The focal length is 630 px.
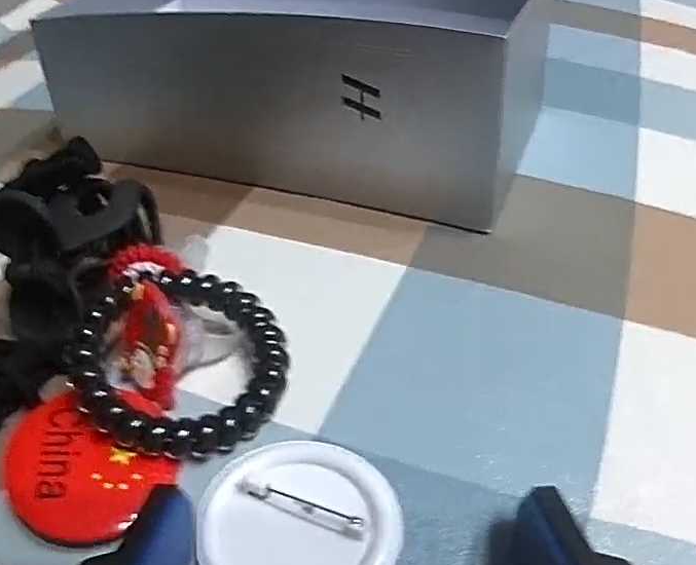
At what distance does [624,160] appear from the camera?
0.744 ft

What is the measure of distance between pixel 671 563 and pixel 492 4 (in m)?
0.211

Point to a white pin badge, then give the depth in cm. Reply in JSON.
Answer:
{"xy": [302, 538], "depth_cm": 12.1}

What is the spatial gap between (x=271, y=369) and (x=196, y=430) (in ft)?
0.076

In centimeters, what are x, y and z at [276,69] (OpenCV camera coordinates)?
(-2.2, -6.5, 18.5)

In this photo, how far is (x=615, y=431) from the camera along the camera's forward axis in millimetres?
136

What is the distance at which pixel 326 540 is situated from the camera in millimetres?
120

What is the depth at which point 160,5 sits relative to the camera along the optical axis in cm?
27.8

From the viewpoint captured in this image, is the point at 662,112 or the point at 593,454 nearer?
the point at 593,454

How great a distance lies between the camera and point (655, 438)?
0.439 ft

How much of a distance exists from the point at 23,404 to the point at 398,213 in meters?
0.127

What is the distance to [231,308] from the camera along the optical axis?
0.154 meters

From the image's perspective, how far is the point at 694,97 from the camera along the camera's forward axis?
0.903 feet

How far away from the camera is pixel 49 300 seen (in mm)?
161

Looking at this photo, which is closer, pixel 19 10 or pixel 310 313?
pixel 310 313

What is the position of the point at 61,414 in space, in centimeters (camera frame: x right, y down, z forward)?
(-6.9, 3.1, 13.9)

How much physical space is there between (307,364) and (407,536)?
5.3cm

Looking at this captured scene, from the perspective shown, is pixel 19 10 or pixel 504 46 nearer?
pixel 504 46

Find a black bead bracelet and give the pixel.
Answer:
(177, 359)
